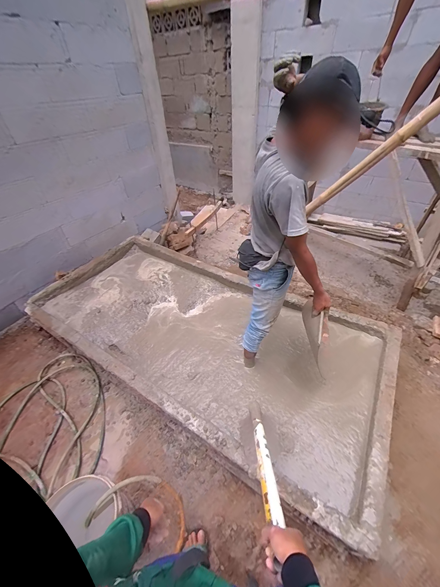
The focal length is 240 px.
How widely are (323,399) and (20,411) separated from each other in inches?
72.04

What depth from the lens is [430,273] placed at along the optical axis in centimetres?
189.3

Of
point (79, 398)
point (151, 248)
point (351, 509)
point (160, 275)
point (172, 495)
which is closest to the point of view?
point (351, 509)

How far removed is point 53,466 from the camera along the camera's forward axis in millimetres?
1280

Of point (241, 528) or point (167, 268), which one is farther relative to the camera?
point (167, 268)

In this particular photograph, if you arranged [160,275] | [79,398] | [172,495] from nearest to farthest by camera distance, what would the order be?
[172,495], [79,398], [160,275]

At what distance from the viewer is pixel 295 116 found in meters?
0.823

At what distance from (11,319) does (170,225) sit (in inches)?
66.72

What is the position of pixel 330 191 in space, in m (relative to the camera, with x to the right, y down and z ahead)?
(0.840, -0.769, 1.781)

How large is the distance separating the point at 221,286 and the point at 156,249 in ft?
2.905

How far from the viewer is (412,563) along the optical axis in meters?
1.011

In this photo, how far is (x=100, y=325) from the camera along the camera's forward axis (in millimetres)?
1857

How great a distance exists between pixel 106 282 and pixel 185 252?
94.1 centimetres

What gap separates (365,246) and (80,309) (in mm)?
2800

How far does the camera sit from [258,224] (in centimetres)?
100.8

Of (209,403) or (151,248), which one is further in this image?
(151,248)

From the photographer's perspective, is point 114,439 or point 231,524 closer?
point 231,524

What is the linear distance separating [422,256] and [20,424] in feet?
9.668

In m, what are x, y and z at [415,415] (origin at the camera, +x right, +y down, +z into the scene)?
(1.239, 0.770, 1.487)

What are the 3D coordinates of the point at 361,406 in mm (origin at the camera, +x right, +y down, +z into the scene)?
(782, 622, 1296)

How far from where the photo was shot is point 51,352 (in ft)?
5.816

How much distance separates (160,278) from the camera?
90.16 inches

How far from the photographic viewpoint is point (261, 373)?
149.6cm
